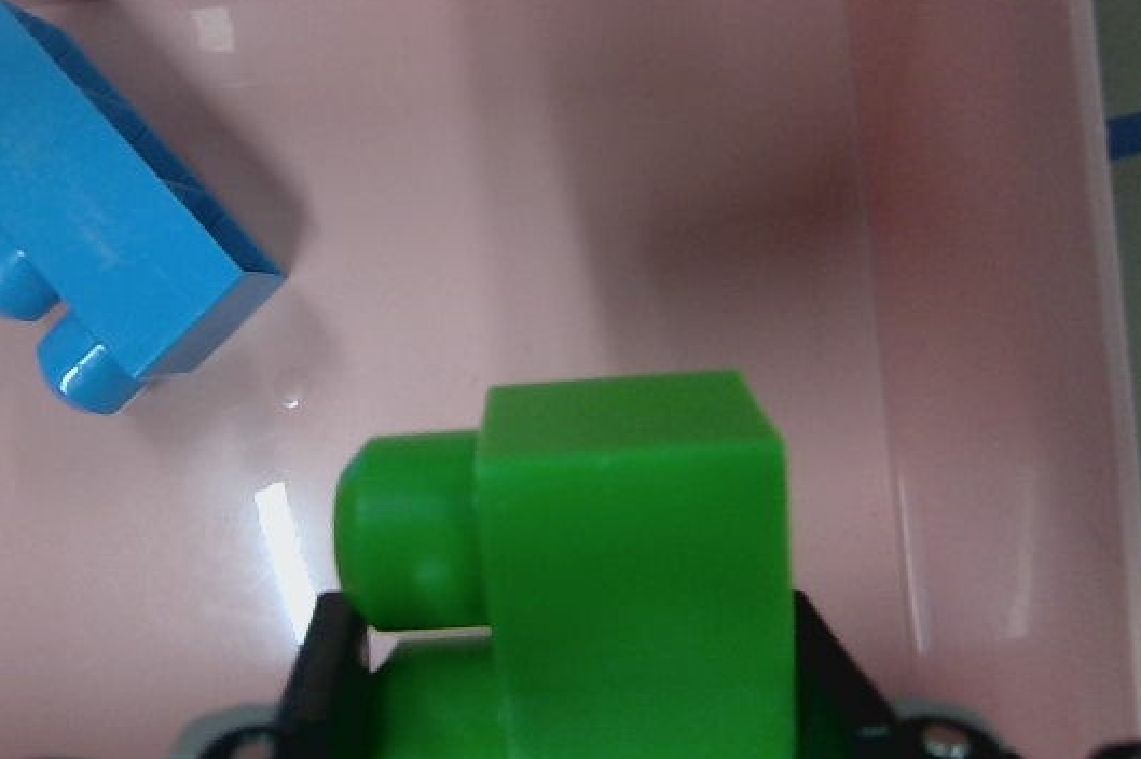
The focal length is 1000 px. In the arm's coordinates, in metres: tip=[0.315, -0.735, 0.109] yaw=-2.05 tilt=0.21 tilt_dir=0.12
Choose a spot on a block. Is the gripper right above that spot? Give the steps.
Block: at (100, 229)
Going straight down, the gripper lands at: (561, 646)
Offset right in the picture ≈ -0.112 m
Offset up in the picture ≈ 0.078 m
Picture right, in the arm's axes = (cos(yaw), sin(yaw)) = (cos(-2.05), sin(-2.05)) = (-0.461, -0.887)
Picture up, in the arm's axes = (-sin(yaw), cos(yaw)) = (0.887, -0.461)
Move = offset right × picture right + offset up × picture up = -0.112 × (-0.461, -0.887) + 0.078 × (0.887, -0.461) = (0.121, 0.063) m
New position = tip + move = (0.315, -0.735) + (0.121, 0.063) = (0.436, -0.672) m
Length of the move = √(0.121² + 0.063²) = 0.136 m
Lined up (within 0.02 m)? 0.136 ≥ 0.02, so no
